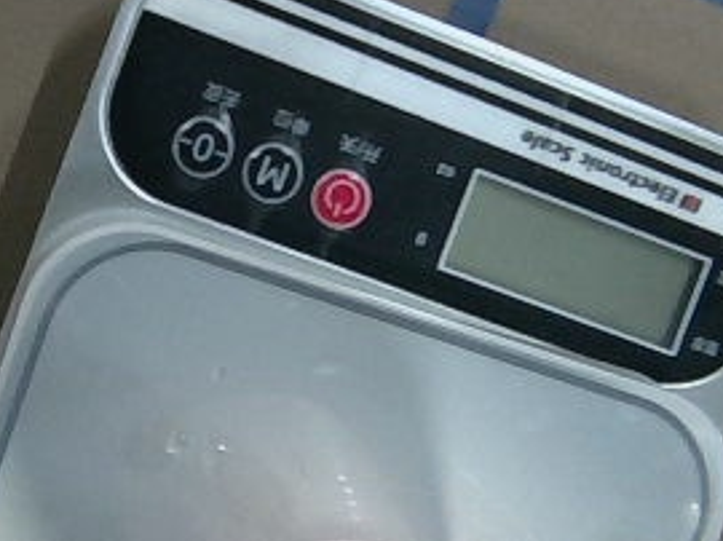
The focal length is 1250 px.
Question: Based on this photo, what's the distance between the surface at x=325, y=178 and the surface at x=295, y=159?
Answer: Just about 0.7 centimetres.

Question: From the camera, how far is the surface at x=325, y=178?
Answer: Estimated at 24.2 centimetres.

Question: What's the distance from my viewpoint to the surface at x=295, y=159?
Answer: Its depth is about 24.0 centimetres.

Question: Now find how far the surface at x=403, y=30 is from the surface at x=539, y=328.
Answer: Somewhere around 6.5 centimetres.

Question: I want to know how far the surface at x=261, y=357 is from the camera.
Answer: It's 23.1 centimetres away.

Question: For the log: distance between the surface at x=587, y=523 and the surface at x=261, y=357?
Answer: I'd say 7.3 centimetres.

